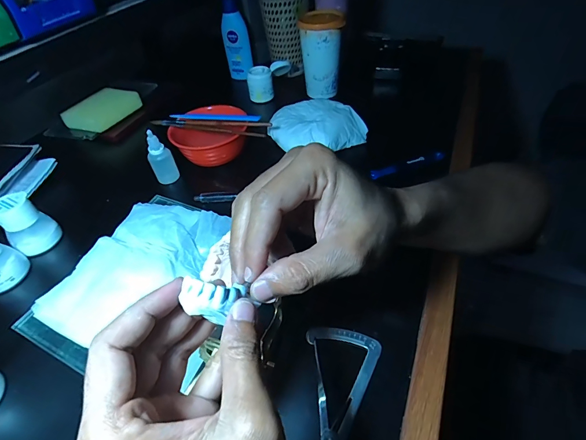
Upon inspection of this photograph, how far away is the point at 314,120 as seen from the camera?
47.6cm

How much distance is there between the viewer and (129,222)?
39.5cm

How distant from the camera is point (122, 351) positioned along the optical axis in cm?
15.9

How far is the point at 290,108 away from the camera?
515 millimetres

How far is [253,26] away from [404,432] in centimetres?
67.8

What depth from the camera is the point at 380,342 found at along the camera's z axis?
292 mm

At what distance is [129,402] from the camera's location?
150 mm

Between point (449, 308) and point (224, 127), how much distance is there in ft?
1.135

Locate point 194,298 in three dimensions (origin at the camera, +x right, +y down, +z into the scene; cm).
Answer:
(-5.2, 4.2, 18.1)

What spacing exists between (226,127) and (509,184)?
1.111ft

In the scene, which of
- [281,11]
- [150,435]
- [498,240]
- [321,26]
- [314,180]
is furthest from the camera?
[281,11]

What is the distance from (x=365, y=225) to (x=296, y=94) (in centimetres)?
55.2

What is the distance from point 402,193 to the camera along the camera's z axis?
0.244 meters

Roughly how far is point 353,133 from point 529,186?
0.759 feet

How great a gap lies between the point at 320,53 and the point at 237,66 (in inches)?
7.85

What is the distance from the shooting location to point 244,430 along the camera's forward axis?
0.471ft

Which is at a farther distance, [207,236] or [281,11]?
[281,11]

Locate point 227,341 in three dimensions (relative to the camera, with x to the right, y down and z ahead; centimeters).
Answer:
(-3.3, 6.1, 17.4)

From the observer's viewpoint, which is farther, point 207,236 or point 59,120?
point 59,120

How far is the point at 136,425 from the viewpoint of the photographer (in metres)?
0.144

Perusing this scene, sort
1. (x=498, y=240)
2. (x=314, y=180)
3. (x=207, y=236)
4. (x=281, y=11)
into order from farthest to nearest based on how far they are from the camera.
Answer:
(x=281, y=11) > (x=207, y=236) > (x=498, y=240) > (x=314, y=180)

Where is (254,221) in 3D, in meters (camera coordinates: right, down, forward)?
(-0.022, 0.000, 0.193)

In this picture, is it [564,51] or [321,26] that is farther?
[564,51]
